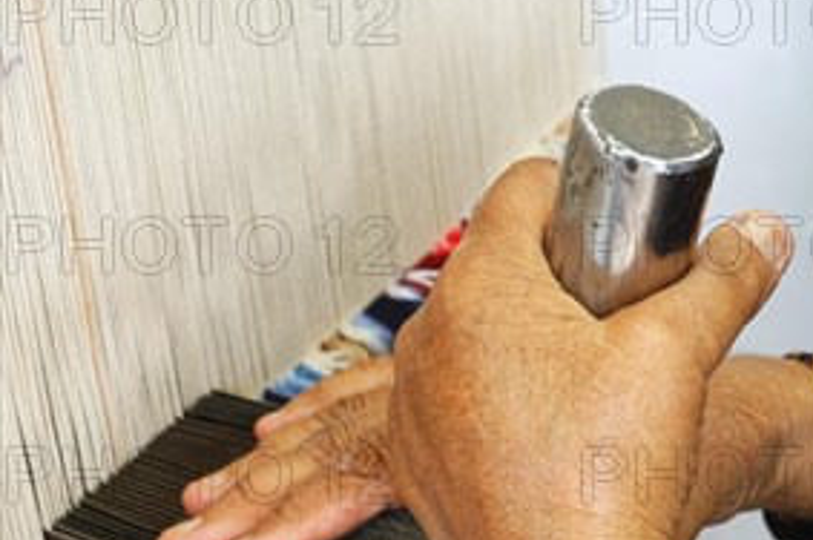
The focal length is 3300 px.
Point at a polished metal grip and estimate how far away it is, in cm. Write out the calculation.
Position in the image: (630, 196)
Edge pixels: (596, 314), (659, 93)
Size in the image = √((659 - 596)² + (314 - 93)²) = 230 px
True size ≈ 5.5 cm
Depth = focal length · true size / size in the image = 3300 · 5.5 / 230 = 78.9 cm
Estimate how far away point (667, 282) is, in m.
0.814
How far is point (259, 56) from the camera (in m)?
0.890
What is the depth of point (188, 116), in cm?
86.4
